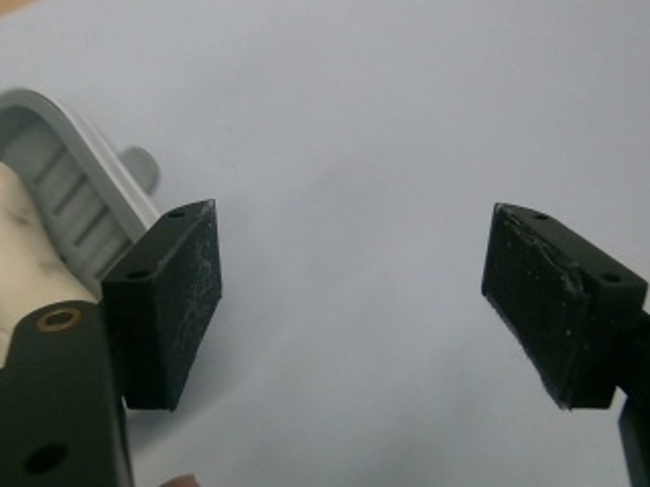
For point [265, 453] versus point [366, 100], closer to the camera is point [265, 453].
The scene depth at point [348, 114] is 23 cm.
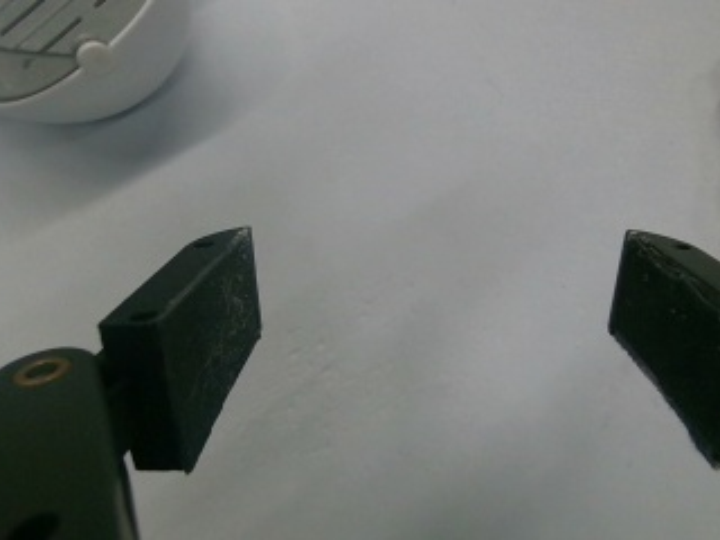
For point [365, 286] versus point [372, 30], closer to the camera is point [365, 286].
The scene depth at point [385, 349] is 17 cm.
